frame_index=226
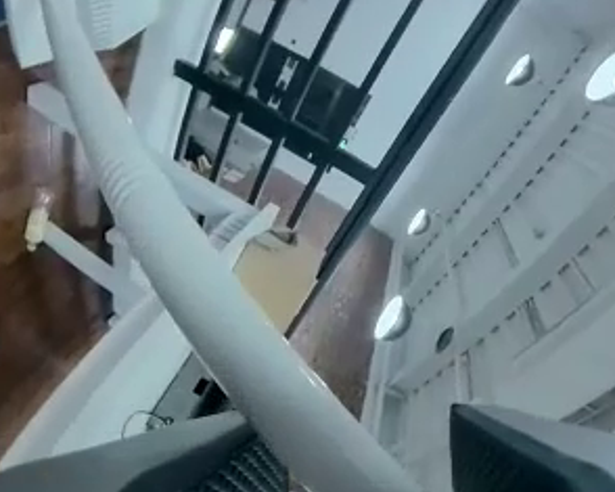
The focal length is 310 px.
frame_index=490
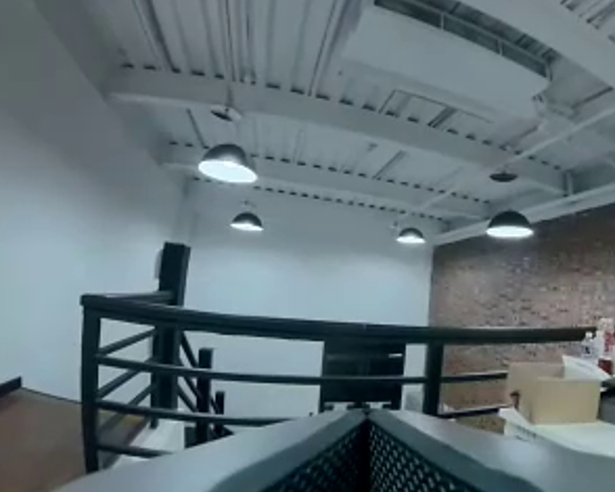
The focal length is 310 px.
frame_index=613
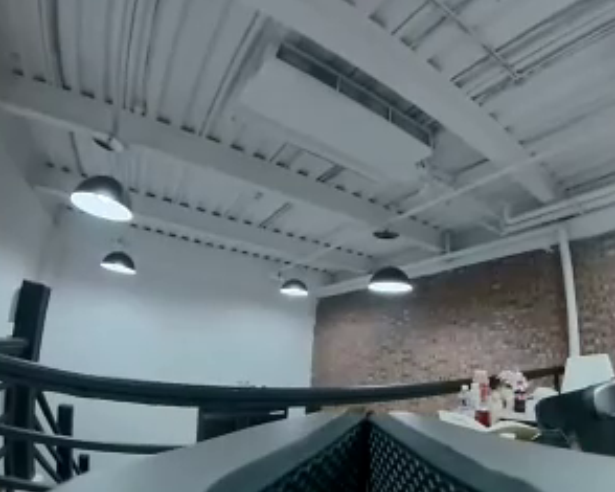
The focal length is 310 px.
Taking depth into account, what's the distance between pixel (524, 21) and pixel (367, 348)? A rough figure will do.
~5.1 m

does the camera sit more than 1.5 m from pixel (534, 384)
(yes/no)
yes

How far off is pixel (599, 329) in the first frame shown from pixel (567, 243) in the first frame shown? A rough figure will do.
~1.1 m

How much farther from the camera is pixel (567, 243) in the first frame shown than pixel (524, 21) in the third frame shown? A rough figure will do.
0.8 m

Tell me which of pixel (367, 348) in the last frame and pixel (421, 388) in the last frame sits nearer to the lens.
pixel (421, 388) in the last frame

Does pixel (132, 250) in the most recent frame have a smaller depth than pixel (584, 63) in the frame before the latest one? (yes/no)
no

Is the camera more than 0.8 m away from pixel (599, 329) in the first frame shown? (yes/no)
yes

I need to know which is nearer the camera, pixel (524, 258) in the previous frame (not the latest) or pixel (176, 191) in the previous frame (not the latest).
pixel (524, 258) in the previous frame (not the latest)

